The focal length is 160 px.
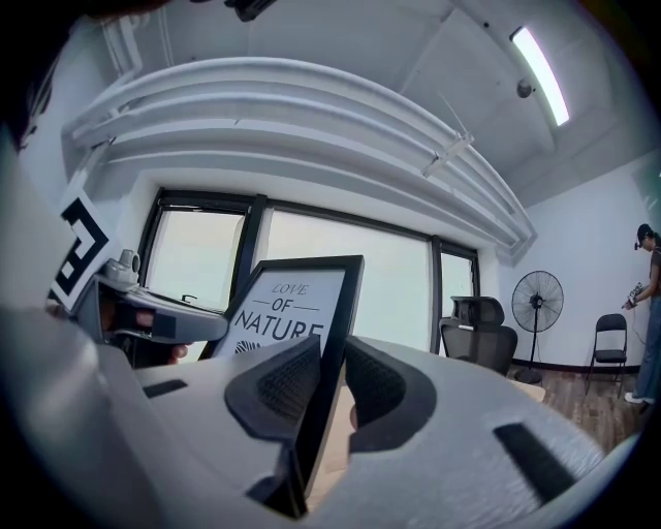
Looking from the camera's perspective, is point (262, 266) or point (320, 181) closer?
point (262, 266)

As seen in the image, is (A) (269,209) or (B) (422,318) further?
(B) (422,318)

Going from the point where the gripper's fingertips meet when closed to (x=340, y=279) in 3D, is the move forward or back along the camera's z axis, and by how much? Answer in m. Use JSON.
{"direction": "forward", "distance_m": 0.034}

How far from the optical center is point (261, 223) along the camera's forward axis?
1035 millimetres

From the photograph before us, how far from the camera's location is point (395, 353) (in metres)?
0.07

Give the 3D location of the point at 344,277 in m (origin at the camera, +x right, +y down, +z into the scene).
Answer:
(0.010, 0.016, 0.140)

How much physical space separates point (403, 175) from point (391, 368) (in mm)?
1285

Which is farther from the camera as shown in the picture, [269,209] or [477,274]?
[477,274]

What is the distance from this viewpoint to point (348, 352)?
9.6 centimetres

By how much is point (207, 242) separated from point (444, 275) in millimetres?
2189

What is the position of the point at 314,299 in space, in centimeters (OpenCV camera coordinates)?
(-1.6, 3.5, 13.6)

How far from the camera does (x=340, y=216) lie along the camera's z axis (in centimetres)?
121.2

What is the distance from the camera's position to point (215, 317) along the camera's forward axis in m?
0.12

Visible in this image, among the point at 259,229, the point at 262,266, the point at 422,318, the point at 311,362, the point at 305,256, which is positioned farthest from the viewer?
the point at 422,318

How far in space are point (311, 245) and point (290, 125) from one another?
79.5 cm

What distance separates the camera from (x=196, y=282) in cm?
89.2

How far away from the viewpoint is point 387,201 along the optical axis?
1014mm

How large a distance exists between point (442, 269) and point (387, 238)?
729 millimetres

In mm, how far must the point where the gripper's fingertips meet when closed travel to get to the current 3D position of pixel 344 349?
21

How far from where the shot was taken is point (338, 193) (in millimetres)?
975

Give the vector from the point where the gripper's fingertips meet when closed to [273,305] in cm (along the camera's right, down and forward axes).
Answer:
(-5.1, -0.9, 3.7)

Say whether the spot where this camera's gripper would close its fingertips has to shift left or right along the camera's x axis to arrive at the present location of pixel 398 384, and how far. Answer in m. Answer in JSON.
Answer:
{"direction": "right", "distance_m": 0.037}

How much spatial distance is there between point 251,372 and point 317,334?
0.07 meters

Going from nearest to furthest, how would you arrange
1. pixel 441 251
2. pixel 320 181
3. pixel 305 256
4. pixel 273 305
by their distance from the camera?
pixel 273 305
pixel 320 181
pixel 305 256
pixel 441 251

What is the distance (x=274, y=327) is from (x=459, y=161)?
134.1cm

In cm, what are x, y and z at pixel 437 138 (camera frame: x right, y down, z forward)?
(58.9, -68.4, 64.4)

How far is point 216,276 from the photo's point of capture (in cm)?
93.8
